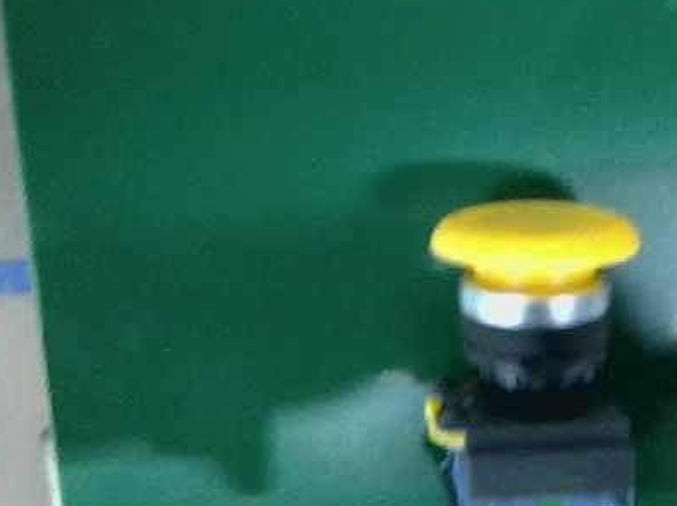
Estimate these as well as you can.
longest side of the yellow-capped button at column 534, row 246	4.1cm.
